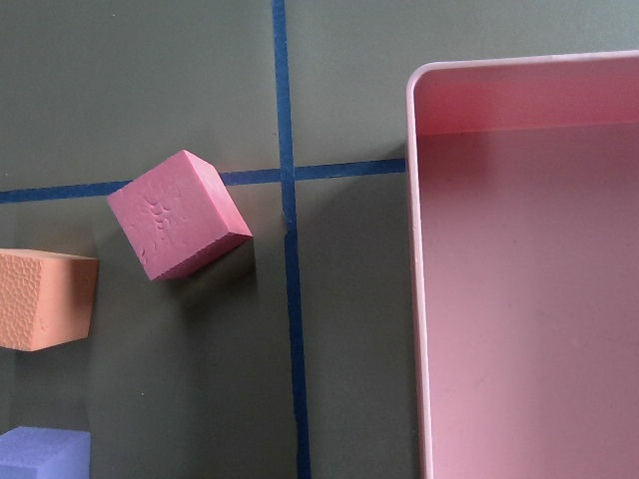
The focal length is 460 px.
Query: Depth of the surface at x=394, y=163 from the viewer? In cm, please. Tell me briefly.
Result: It's 33.7 cm away.
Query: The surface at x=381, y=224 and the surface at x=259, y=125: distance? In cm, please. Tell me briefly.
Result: Roughly 11.8 cm in a straight line.
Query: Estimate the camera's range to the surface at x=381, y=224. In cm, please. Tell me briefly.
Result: That's 33.6 cm.
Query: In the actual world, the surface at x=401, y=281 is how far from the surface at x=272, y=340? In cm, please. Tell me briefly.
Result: Best guess: 10.5 cm.
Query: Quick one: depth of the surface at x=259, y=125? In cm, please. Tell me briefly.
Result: 34.8 cm, roughly.
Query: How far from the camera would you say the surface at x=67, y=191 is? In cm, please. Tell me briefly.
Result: Its depth is about 36.0 cm.
